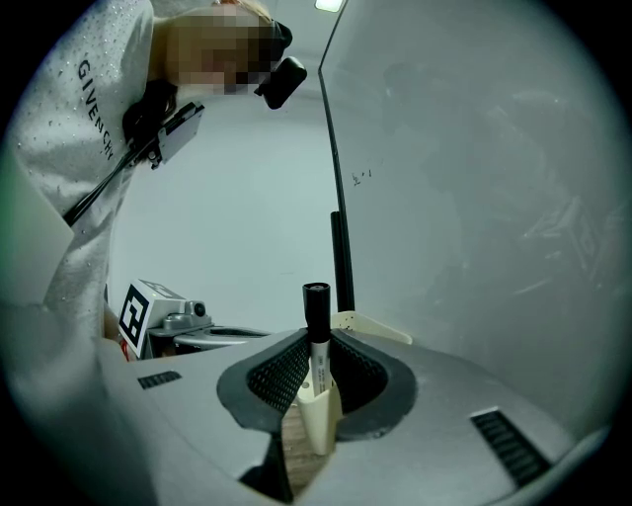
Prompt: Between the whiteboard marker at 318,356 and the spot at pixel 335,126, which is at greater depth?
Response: The more distant is the spot at pixel 335,126.

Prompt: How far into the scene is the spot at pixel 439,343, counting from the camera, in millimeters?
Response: Roughly 86 mm.

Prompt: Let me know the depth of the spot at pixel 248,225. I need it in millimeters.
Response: 1278 mm.

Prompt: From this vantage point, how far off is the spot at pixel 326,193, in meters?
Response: Approximately 1.50 m.

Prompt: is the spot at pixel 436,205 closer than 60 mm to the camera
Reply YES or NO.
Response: NO.

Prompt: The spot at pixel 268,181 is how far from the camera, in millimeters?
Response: Looks like 1344 mm.

